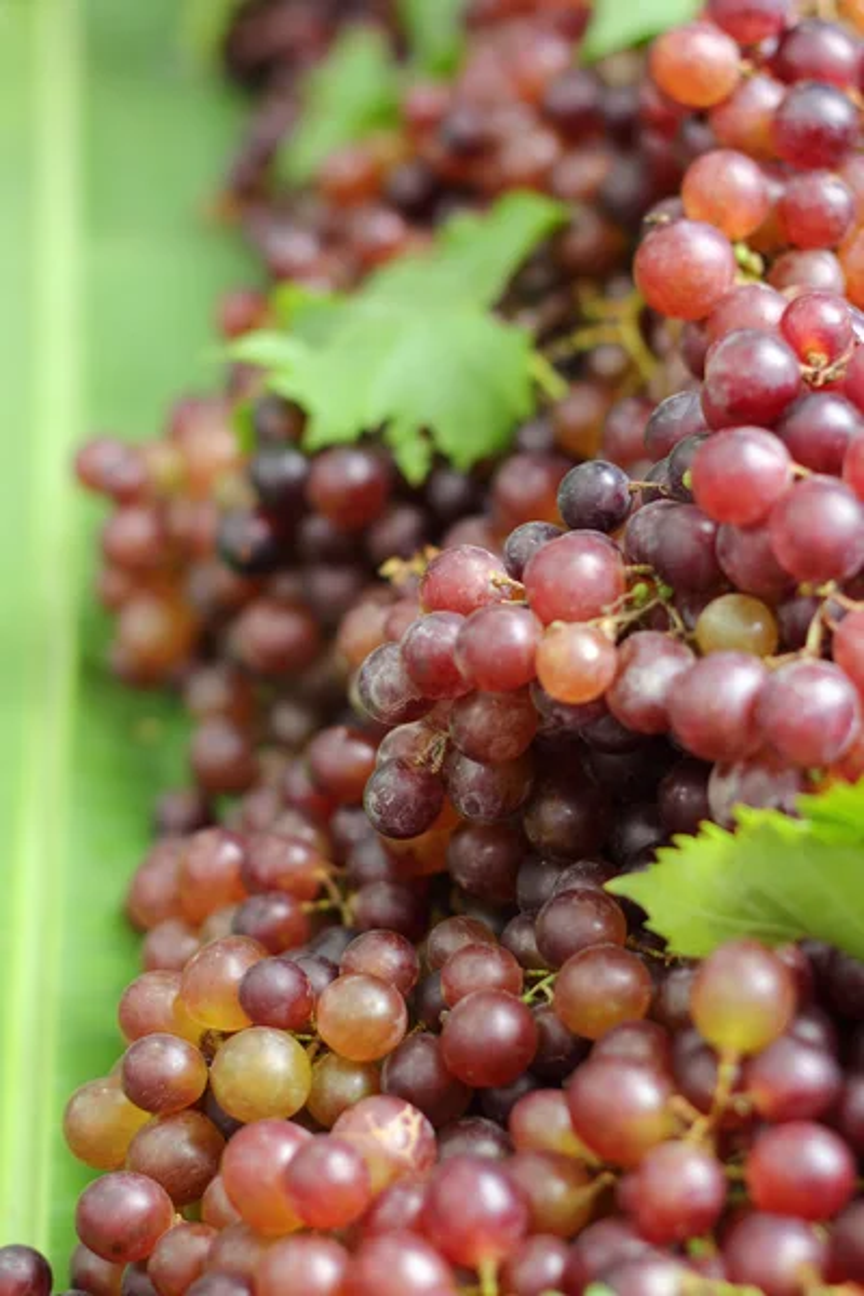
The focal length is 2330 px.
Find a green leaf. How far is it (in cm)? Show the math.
Location: (413, 346)
Endpoints: (309, 411), (560, 221)
Span in pixels = sqrt((560 - 309)^2 + (411 - 221)^2) = 315 px
Real span: about 6.6 cm
Depth = focal length * real span / span in pixels = 2330 * 6.6 / 315 = 48.8 cm
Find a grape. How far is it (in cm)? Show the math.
Location: (741, 999)
Endpoints: (733, 1053), (752, 940)
Span in pixels = sqrt((752 - 733)^2 + (1053 - 940)^2) = 115 px
Real span: about 1.6 cm
Depth = focal length * real span / span in pixels = 2330 * 1.6 / 115 = 32.4 cm
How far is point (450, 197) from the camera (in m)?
0.56
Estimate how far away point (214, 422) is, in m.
0.55
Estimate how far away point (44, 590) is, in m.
0.57
